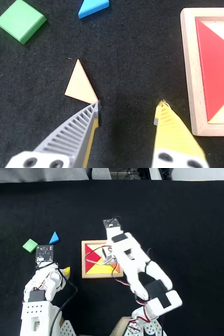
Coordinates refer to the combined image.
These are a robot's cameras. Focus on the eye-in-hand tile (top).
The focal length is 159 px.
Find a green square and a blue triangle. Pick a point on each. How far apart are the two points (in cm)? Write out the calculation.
Green square: at (21, 20), depth ≈ 15.5 cm
Blue triangle: at (93, 7), depth ≈ 16.0 cm
Offset across the image ≈ 7.1 cm
Depth offset = 16.0 − 15.5 = 0.5 cm
Straight-line distance = √(offset across the image² + depth offset²) = √(7.1² + 0.5²) = 7.1 cm
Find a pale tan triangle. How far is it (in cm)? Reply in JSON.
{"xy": [80, 85], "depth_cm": 14.1}
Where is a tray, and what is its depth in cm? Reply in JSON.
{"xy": [190, 70], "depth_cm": 14.4}
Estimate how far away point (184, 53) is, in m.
0.152
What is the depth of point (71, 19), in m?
0.164
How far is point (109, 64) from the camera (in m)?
0.153
